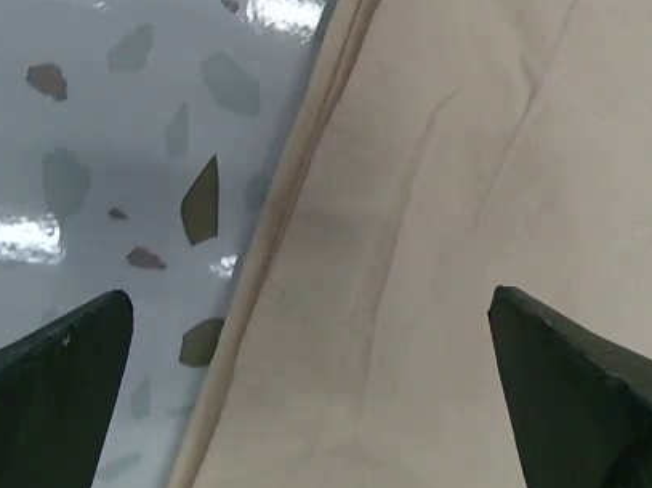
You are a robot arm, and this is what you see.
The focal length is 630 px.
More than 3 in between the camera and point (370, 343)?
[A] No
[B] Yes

B

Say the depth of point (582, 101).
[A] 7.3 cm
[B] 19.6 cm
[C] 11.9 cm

B

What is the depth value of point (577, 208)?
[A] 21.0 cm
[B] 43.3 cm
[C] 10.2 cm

A

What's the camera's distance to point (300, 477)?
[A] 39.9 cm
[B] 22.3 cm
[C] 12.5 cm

B

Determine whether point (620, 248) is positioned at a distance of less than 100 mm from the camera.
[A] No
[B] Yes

A

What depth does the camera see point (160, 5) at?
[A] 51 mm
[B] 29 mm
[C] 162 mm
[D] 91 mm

C

